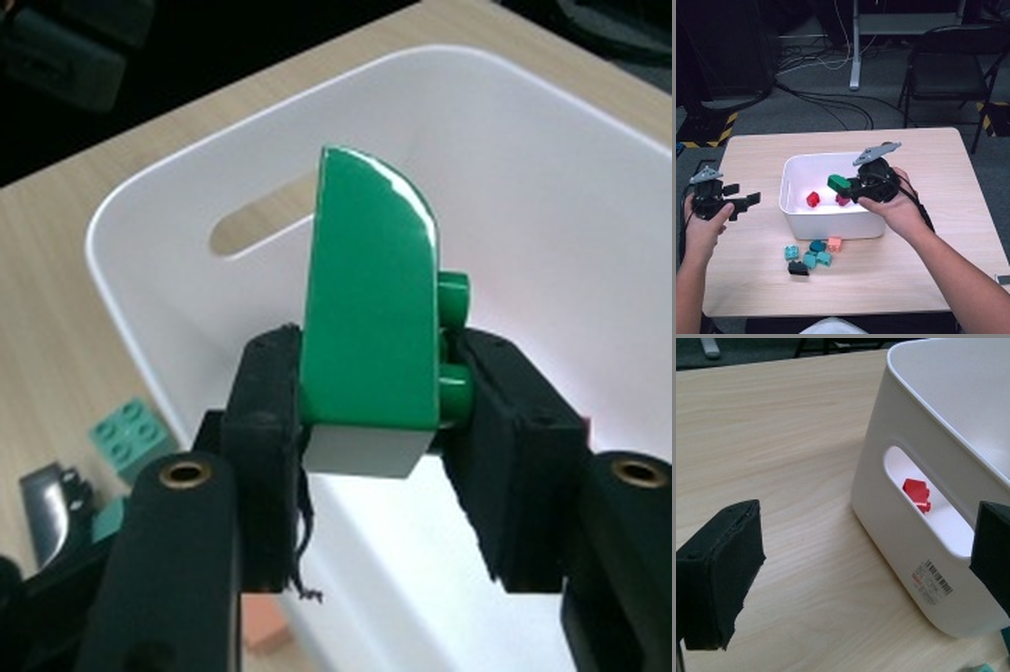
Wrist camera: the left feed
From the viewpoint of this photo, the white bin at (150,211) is 23 cm away.
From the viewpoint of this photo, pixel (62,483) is 28 cm away.
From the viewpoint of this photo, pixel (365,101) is 26 cm away.
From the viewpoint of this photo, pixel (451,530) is 28 cm away.
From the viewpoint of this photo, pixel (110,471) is 31 cm away.
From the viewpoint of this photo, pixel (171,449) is 32 cm away.
